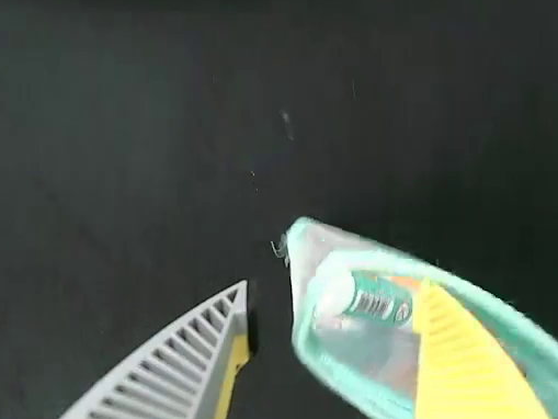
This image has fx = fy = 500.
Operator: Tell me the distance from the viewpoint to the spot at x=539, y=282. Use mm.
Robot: 342 millimeters
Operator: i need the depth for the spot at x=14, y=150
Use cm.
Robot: 34.7 centimeters
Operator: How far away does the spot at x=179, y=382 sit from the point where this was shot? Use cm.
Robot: 9.5 centimeters
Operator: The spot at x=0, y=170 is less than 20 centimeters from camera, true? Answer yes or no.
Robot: No
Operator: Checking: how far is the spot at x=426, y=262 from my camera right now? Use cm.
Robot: 34.0 centimeters
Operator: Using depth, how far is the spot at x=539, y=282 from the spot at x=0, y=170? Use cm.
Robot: 37.7 centimeters
